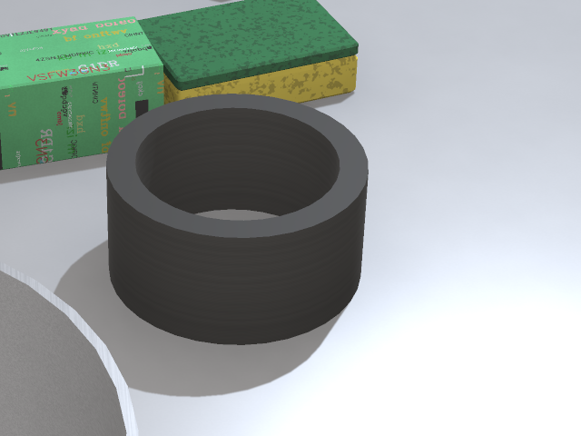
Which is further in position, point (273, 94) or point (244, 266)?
point (273, 94)

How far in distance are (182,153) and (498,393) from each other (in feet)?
0.521

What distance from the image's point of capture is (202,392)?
63.5 cm

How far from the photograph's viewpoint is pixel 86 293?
680 millimetres

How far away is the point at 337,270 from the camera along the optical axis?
0.661 m

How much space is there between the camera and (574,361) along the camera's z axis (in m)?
0.657

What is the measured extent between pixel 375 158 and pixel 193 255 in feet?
0.490

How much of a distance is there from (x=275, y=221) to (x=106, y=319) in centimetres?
7.8

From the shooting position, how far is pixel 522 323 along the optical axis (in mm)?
674

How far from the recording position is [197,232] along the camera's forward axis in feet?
2.074

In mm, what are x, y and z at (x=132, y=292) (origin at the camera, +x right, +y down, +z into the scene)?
(-58, 28, 667)

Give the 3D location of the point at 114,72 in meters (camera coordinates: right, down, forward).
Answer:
(-0.072, -0.059, 0.737)

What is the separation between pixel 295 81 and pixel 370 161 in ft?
0.178

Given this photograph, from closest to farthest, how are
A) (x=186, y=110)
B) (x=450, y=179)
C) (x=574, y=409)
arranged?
1. (x=574, y=409)
2. (x=186, y=110)
3. (x=450, y=179)

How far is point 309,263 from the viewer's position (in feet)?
2.122

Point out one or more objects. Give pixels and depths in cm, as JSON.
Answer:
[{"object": "sponge", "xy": [254, 51], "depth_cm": 78.3}]

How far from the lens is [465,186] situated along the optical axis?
0.748 m

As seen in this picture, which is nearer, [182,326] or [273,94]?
[182,326]
